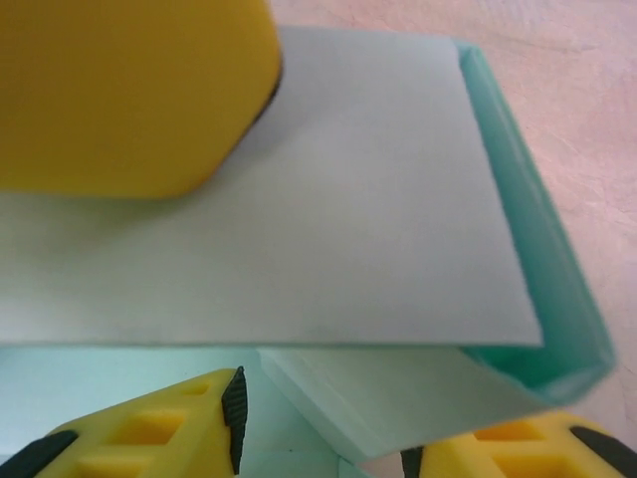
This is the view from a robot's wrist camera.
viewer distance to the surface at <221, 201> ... 0.05 m.
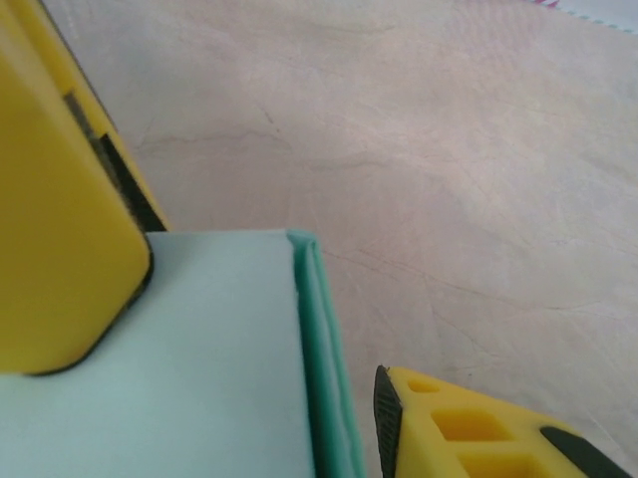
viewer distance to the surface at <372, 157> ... 0.20 m.
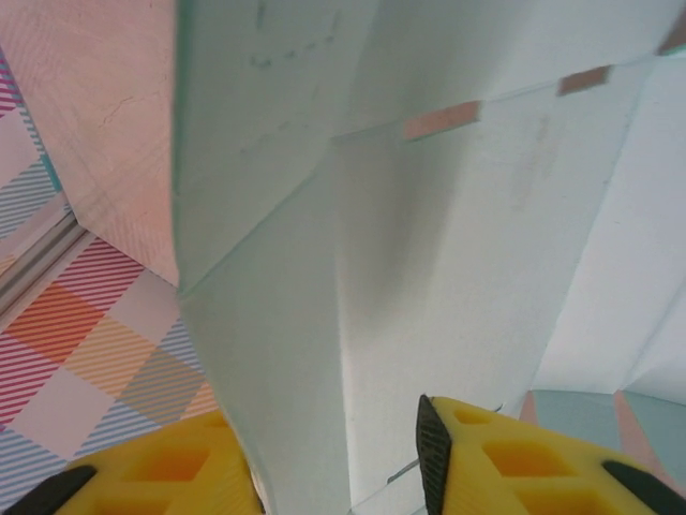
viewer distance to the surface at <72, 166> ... 0.43 m.
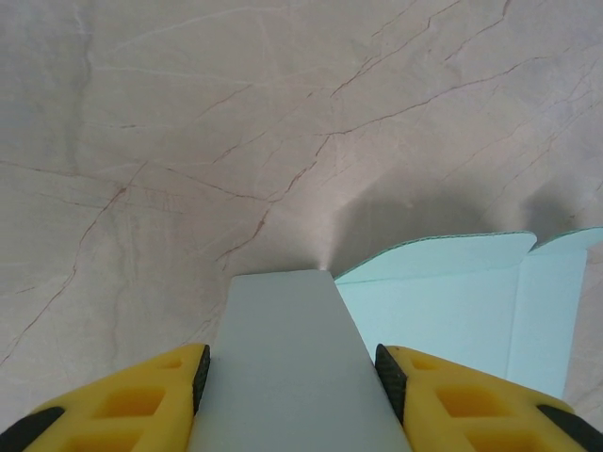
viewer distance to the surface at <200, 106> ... 0.14 m.
